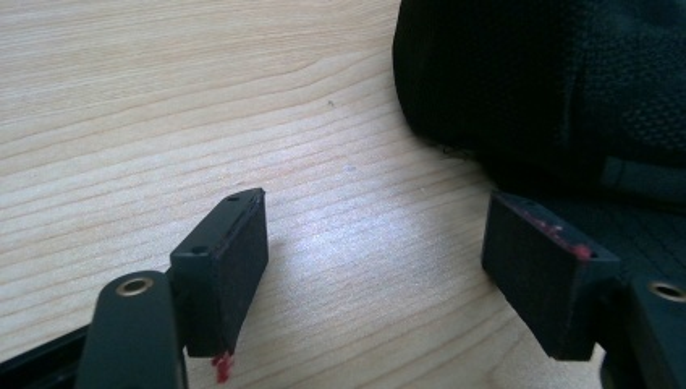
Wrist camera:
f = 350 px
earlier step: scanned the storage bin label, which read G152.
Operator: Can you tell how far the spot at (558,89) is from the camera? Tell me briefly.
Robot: Somewhere near 94 millimetres.
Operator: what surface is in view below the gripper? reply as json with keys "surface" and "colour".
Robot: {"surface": "wood-grain tabletop", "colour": "light tan"}
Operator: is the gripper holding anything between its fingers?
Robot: no, there's nothing between the fingers.
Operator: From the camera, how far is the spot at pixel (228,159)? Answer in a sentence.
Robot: It's 126 millimetres away.
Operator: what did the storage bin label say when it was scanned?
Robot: it said G152
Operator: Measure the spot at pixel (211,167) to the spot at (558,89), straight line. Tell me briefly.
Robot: ~111 millimetres
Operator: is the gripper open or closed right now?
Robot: the gripper is open, with a wide gap between its fingers.
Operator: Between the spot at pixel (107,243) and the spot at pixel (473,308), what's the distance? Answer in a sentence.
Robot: They're about 115 millimetres apart.
